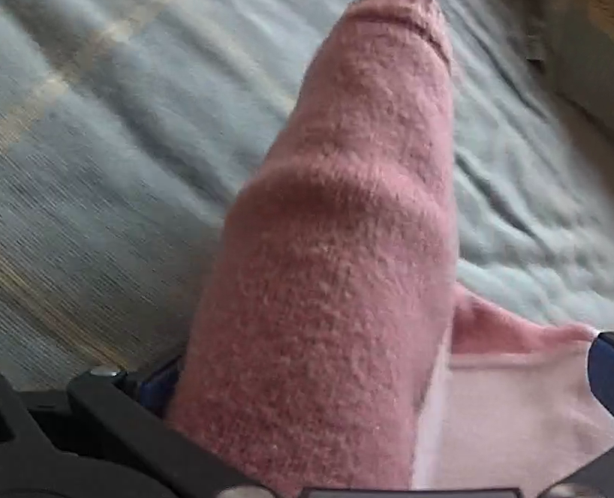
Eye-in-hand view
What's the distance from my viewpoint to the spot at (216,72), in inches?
9.7 inches
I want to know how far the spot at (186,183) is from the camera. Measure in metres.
0.221 metres
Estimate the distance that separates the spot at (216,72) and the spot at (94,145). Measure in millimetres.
74 millimetres
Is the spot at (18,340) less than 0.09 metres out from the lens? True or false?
false
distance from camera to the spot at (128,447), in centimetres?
7.8 centimetres
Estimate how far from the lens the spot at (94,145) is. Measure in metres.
0.201 metres
